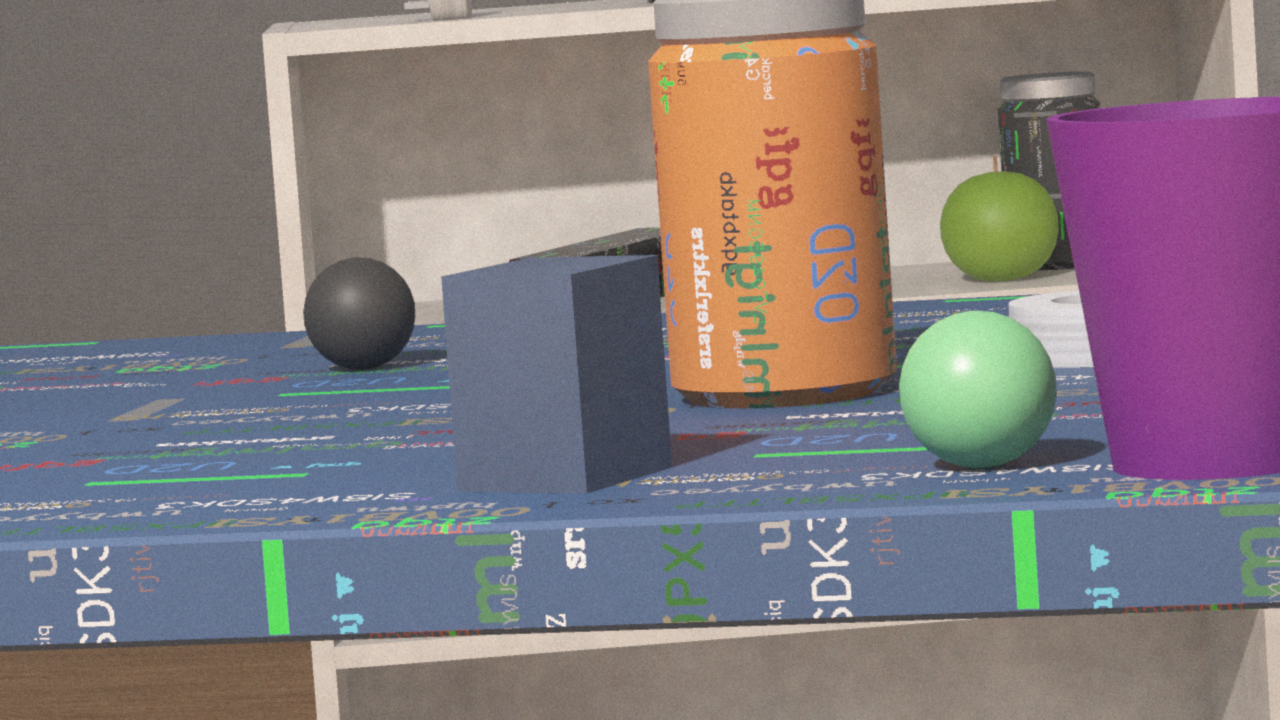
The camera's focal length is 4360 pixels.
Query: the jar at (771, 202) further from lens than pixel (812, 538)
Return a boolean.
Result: true
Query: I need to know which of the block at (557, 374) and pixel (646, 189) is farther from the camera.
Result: When the block at (557, 374) and pixel (646, 189) are compared by camera distance, the farther is pixel (646, 189).
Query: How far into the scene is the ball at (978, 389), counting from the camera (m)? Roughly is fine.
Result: Measured from the camera, the ball at (978, 389) is 1.2 m away.
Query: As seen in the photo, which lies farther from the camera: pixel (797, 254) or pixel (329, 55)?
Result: Of pixel (797, 254) and pixel (329, 55), the camera is farther from pixel (329, 55).
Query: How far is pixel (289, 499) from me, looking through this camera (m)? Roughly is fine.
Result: From the lens, pixel (289, 499) is about 1.2 m away.
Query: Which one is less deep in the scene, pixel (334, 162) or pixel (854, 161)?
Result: Of pixel (334, 162) and pixel (854, 161), the one in front from the camera's view is pixel (854, 161).
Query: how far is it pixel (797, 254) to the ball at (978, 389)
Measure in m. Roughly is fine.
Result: Between pixel (797, 254) and the ball at (978, 389), the distance is 0.2 m.
